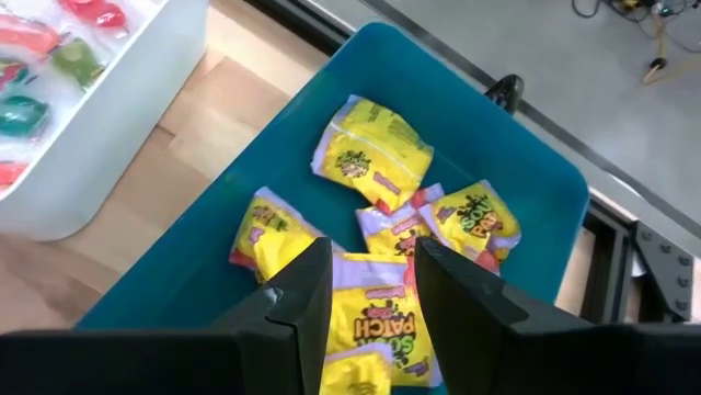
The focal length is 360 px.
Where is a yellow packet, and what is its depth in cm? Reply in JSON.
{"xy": [276, 235], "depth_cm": 19.9}
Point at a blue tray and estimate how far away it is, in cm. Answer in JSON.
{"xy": [181, 285], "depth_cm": 20.6}
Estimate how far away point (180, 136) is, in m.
0.239
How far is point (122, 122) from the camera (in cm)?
18.9
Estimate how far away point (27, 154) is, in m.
0.202
